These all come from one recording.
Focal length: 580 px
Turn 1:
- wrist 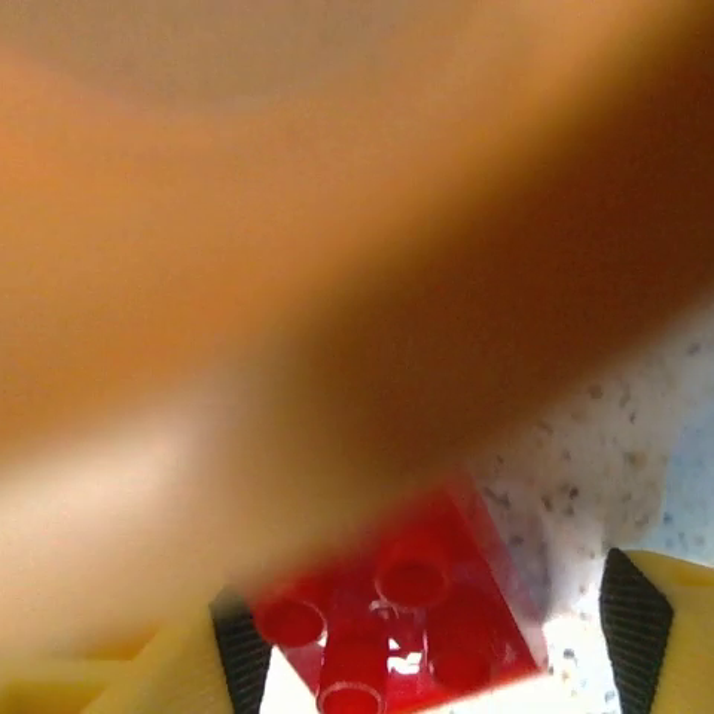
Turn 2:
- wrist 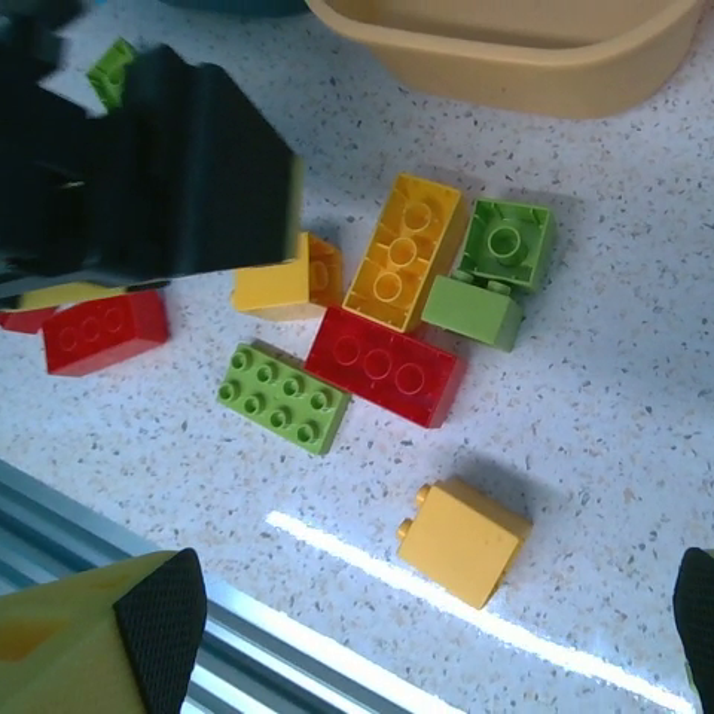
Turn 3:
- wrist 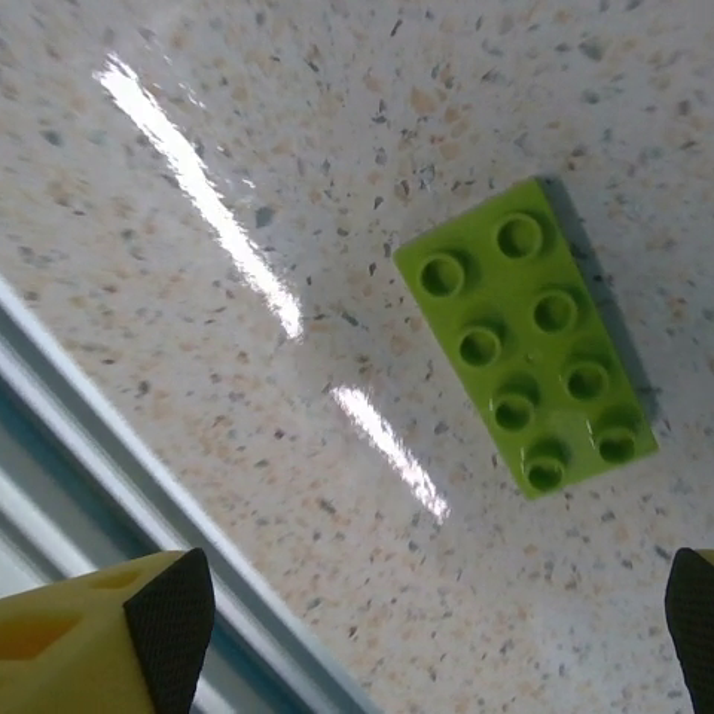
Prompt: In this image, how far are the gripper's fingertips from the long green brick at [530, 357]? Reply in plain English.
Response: 4.8 centimetres in a straight line.

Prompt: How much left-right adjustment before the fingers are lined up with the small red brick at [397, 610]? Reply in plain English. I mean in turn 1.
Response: It's 0.6 centimetres to the left.

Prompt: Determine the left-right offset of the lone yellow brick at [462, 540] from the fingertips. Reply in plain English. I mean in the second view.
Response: Roughly 1.0 centimetres to the right for the lone yellow brick at [462, 540].

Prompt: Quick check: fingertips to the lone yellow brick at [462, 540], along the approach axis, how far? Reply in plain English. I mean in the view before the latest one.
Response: Estimated 9.7 centimetres.

